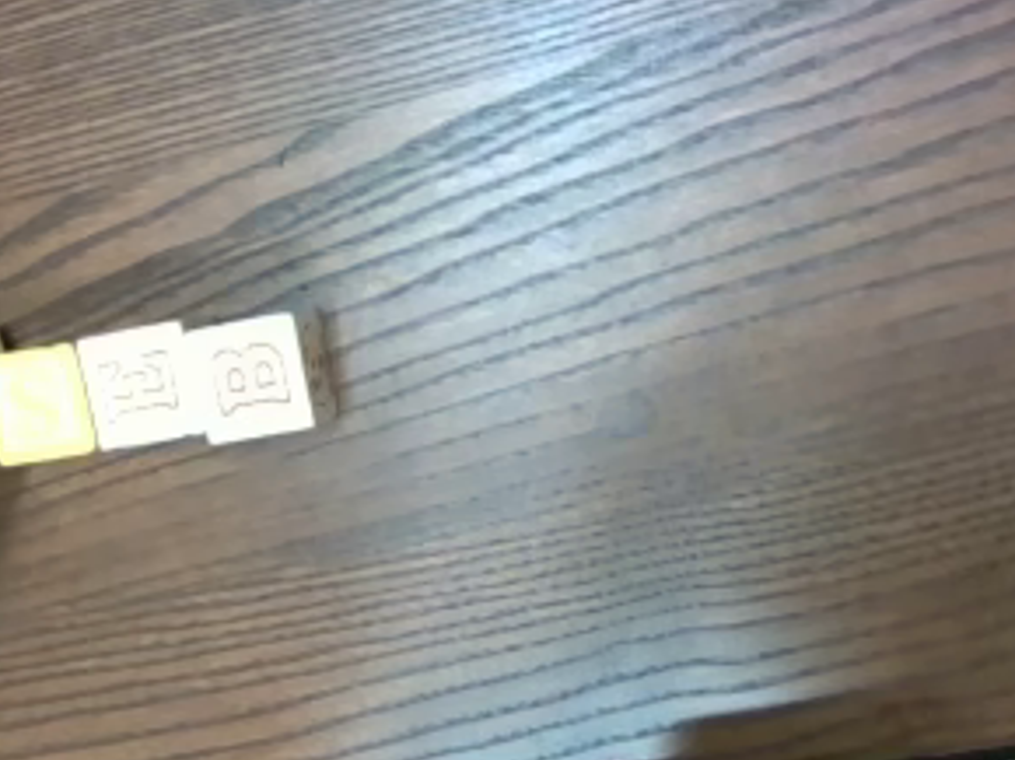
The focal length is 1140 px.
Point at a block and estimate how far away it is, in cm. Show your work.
Position in the image: (29, 380)
Opposite edges: (24, 351), (46, 461)
Size in pixels = √((46 - 24)² + (461 - 351)²) = 112 px
True size ≈ 3.0 cm
Depth = focal length × true size / size in pixels = 1140 × 3.0 / 112 = 30.5 cm
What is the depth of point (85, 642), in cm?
35.4
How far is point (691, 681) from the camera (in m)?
0.322
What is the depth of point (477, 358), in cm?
31.3
